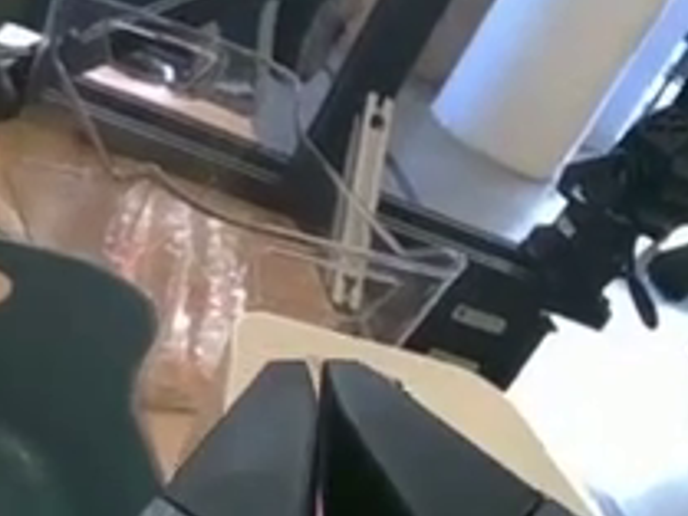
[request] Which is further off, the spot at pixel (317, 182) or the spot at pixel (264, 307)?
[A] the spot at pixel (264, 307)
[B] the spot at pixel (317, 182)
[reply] [B]
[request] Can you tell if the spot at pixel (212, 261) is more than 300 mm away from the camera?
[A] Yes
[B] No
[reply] [A]
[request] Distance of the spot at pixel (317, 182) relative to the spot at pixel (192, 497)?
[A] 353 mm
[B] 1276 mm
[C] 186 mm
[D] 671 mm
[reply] [D]
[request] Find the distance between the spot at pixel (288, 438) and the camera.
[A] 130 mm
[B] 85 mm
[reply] [B]
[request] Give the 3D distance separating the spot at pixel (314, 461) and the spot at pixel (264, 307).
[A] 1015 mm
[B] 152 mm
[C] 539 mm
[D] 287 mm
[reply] [C]
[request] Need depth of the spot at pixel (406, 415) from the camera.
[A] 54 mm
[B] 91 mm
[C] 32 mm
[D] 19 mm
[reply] [B]
